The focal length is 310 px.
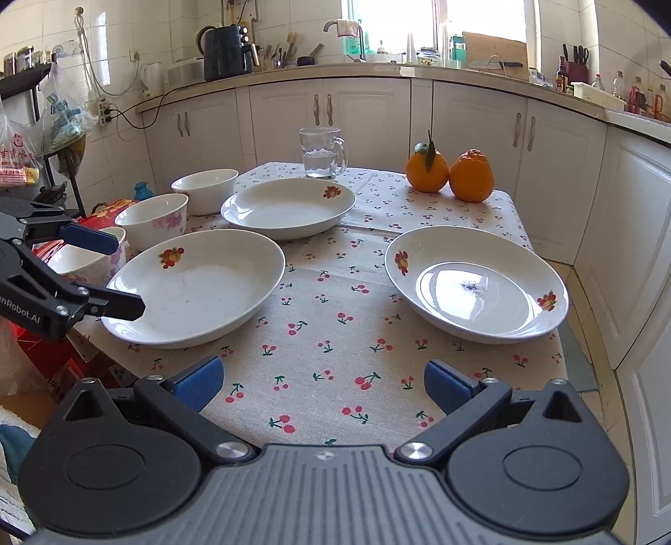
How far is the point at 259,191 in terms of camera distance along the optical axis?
0.458 meters

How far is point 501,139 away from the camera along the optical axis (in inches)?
38.27

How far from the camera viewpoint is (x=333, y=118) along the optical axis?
1193 mm

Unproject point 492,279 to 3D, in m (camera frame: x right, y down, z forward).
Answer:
(0.175, -0.009, 0.293)

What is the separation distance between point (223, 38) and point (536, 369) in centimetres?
172.0

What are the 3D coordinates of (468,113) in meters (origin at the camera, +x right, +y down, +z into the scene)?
(0.552, -0.671, 0.971)

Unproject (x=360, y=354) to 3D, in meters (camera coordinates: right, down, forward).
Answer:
(0.027, 0.049, 0.227)

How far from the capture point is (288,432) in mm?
174

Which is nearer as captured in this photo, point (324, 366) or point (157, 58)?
point (324, 366)

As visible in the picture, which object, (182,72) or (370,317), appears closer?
(370,317)

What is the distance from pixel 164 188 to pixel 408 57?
1.664 m

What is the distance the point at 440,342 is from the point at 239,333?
0.161 m

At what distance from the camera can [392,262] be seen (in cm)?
28.0

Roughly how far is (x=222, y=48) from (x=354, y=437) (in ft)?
5.540

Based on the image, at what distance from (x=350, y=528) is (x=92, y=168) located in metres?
1.979

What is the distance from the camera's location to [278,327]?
25.3cm

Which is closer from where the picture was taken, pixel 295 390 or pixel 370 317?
pixel 295 390

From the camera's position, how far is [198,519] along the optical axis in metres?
0.036

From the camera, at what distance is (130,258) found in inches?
14.22

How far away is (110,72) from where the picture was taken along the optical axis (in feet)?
3.797

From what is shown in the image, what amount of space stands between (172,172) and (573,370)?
2.237m

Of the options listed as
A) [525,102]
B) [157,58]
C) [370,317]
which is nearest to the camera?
[370,317]

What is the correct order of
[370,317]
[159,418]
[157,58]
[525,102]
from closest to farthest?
[159,418], [370,317], [525,102], [157,58]
